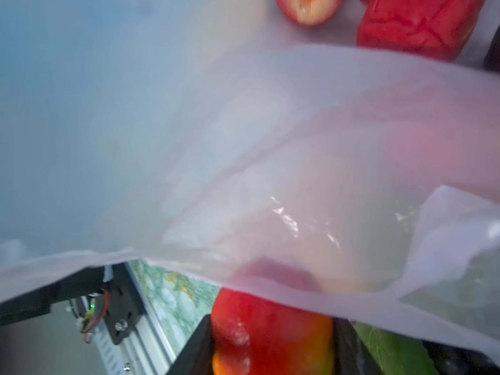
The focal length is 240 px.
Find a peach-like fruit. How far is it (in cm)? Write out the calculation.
Location: (310, 0)
Endpoints: (277, 4), (342, 4)
Apparent span = 342 − 277 = 65 px
Actual span ≈ 5.0 cm
Depth = focal length × actual span / apparent span = 240 × 5.0 / 65 = 18.5 cm
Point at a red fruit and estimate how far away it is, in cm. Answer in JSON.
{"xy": [419, 15], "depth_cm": 13.5}
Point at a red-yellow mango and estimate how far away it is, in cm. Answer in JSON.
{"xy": [274, 349], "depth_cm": 7.7}
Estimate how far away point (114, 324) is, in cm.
32.3
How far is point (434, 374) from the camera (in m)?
0.111
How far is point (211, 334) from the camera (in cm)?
8.4
